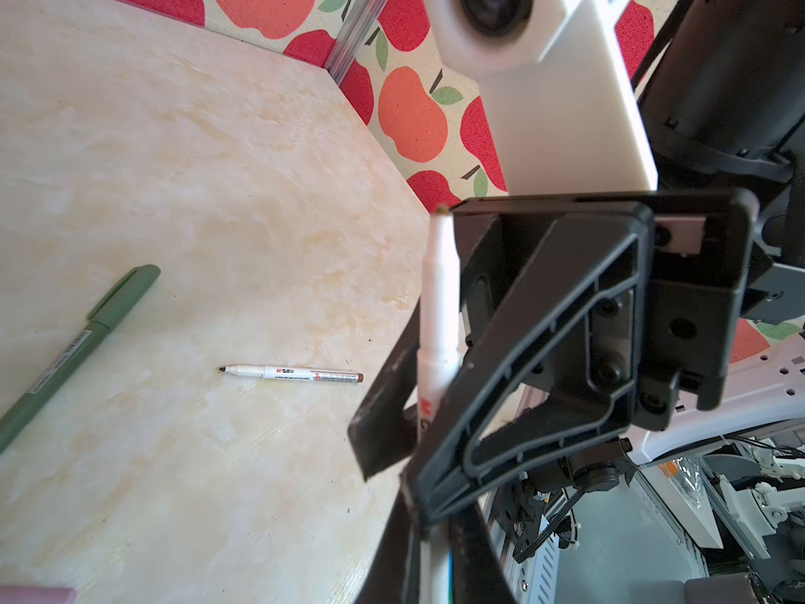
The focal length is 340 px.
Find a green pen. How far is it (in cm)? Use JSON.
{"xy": [121, 298], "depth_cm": 24.4}
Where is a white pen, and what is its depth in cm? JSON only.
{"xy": [268, 372], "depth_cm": 29.3}
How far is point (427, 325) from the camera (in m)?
0.073
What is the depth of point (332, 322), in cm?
37.7
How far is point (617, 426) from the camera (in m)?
0.106
